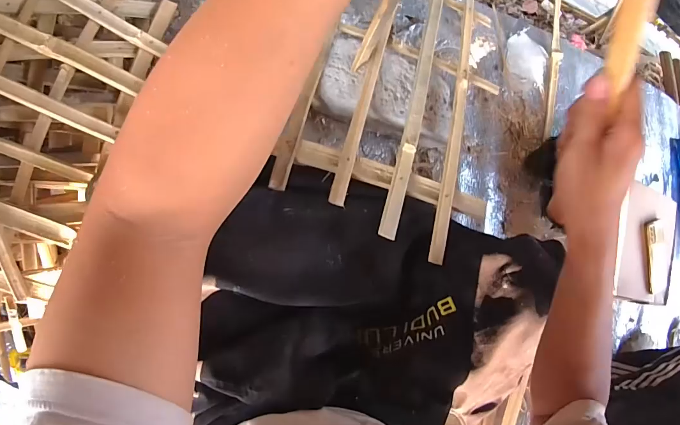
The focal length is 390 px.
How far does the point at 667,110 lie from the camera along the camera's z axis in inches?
33.47

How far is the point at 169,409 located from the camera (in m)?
0.151

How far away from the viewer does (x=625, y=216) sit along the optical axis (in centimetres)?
64.9

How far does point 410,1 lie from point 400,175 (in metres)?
0.398

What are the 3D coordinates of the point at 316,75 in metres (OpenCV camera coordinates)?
(-0.034, -0.197, 0.540)

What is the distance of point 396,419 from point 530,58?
2.488ft

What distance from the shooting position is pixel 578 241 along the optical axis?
0.828ft

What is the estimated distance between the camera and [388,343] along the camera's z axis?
52.8cm

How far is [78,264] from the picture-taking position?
0.156m

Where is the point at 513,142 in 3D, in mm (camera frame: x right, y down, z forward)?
(341, -141, 712)

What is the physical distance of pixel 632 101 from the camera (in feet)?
0.663

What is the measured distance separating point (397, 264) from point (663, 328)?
0.924 m

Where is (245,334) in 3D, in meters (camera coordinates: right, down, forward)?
(-0.114, 0.146, 0.448)

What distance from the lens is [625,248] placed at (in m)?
0.637

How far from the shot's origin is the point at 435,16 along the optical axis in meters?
0.611

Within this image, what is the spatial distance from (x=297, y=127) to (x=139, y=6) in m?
0.324
